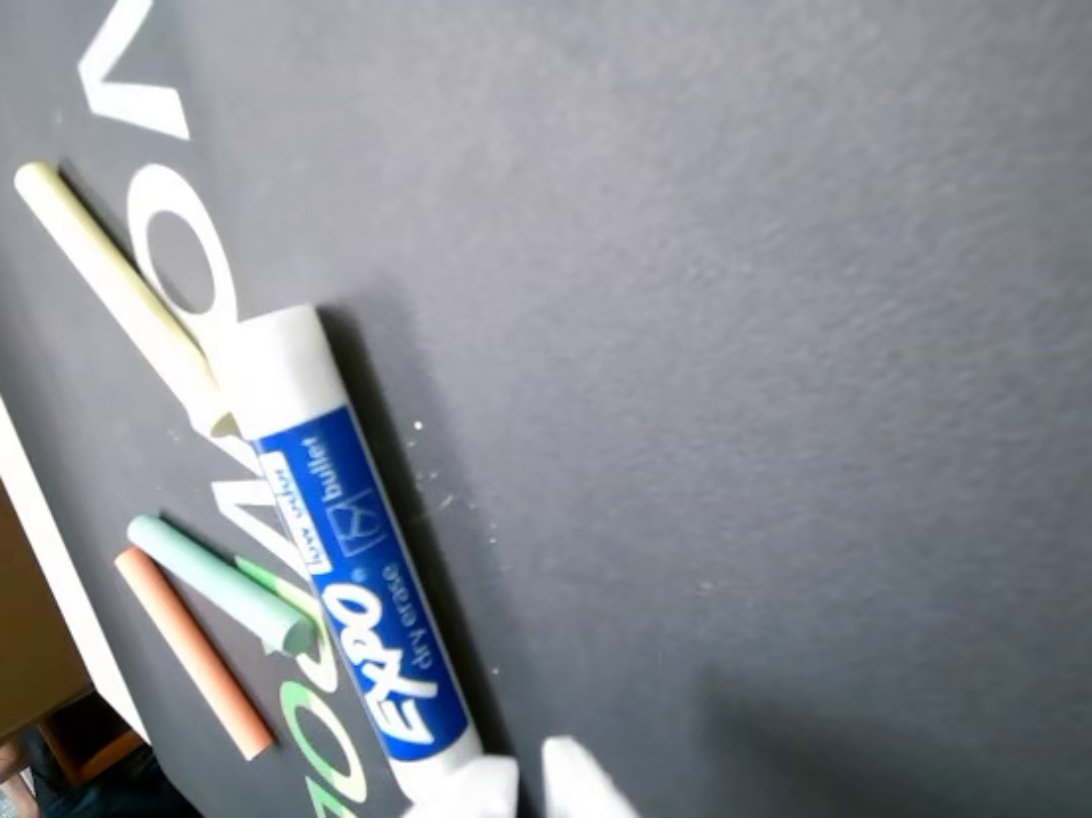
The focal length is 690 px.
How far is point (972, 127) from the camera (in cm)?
5.3
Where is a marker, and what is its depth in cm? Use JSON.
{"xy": [351, 557], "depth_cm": 11.4}
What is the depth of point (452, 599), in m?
0.125
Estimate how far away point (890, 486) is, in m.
0.067
